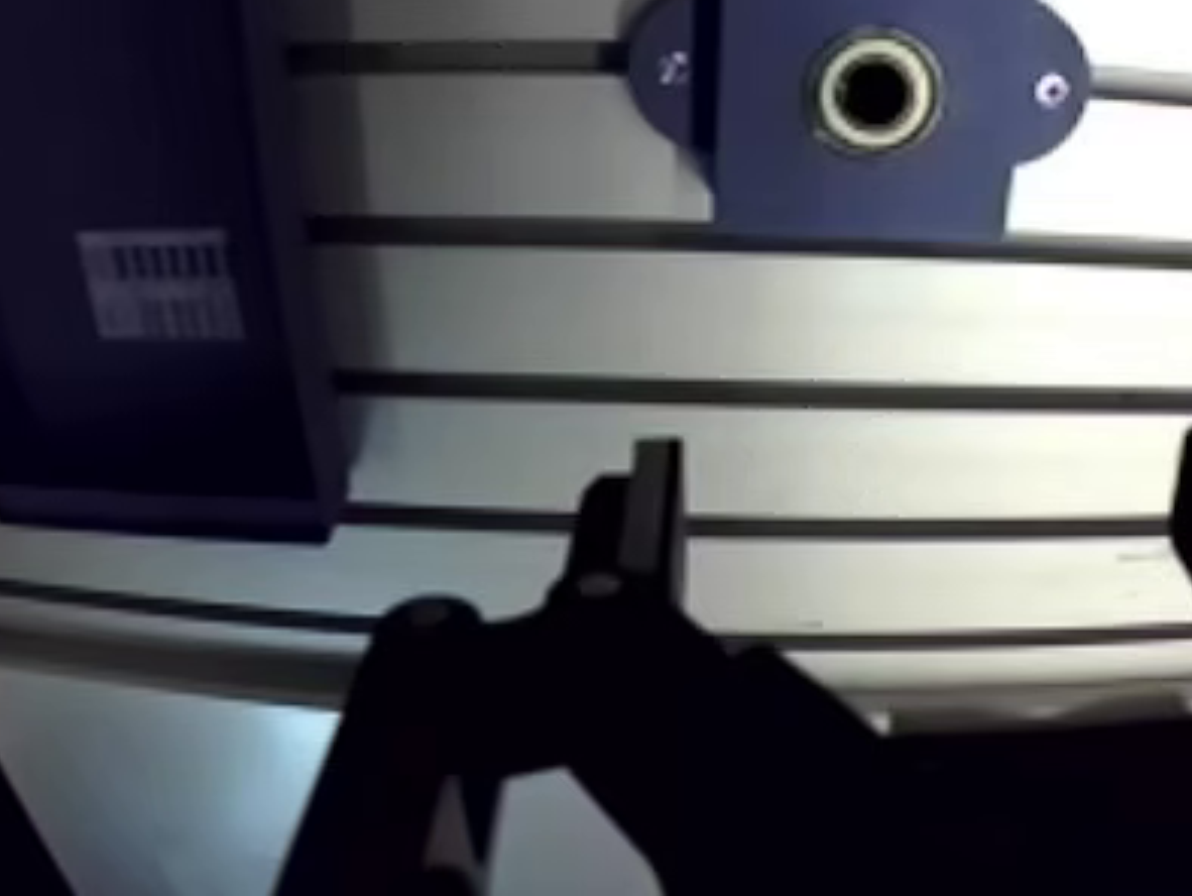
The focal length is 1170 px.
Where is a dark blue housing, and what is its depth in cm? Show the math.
Position in the image: (772, 146)
Edges: (623, 71), (1091, 91)
Apparent size = √((1091 - 623)² + (91 - 71)²) = 468 px
Real size ≈ 12.1 cm
Distance = focal length · real size / apparent size = 1170 · 12.1 / 468 = 30.2 cm
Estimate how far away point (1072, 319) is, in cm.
33.2
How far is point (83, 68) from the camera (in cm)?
28.0
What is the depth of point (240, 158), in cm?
29.5
